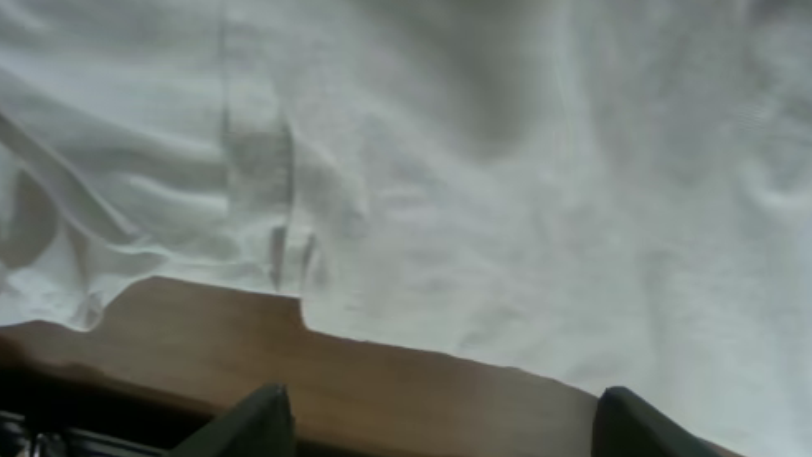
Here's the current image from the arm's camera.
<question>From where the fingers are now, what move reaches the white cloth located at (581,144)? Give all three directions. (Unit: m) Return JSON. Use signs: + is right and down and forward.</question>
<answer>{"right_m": 0.036, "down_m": -0.030, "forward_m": 0.065}</answer>
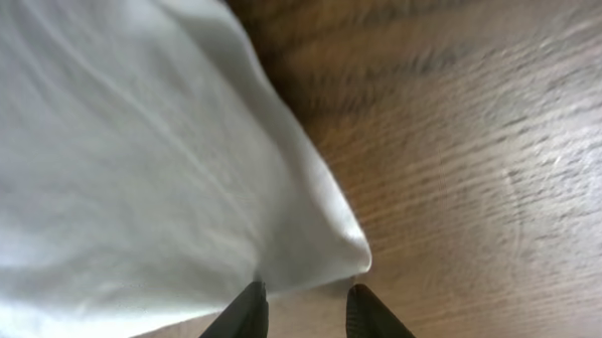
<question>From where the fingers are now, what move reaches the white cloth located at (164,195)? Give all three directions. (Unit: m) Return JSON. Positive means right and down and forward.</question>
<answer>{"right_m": -0.039, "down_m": -0.030, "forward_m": 0.008}</answer>
